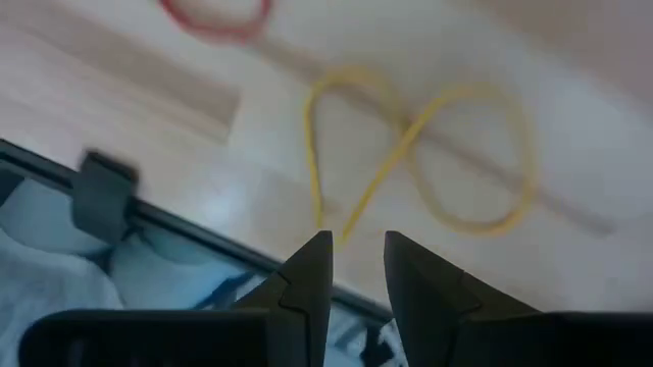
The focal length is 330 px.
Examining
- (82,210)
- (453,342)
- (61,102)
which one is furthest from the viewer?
(82,210)

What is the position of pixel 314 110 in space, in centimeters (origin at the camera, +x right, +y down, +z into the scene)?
(-0.5, -2.7, 12.2)

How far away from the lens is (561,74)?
100mm

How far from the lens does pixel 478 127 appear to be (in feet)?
0.38

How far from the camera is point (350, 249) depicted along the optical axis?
0.16 meters

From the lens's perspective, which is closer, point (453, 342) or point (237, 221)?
point (453, 342)

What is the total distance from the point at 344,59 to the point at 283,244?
98mm

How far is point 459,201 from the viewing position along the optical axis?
13.5 cm

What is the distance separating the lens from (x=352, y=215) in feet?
0.49

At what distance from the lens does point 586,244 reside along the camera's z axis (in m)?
0.14

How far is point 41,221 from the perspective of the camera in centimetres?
18.2

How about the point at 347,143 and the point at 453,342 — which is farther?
the point at 347,143

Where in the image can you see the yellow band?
[418, 153]

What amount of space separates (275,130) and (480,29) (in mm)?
77

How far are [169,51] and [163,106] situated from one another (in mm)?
24

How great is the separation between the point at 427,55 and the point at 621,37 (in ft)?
0.17

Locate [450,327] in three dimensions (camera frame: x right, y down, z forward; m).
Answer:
(0.023, 0.027, 0.062)

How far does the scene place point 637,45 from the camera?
93mm
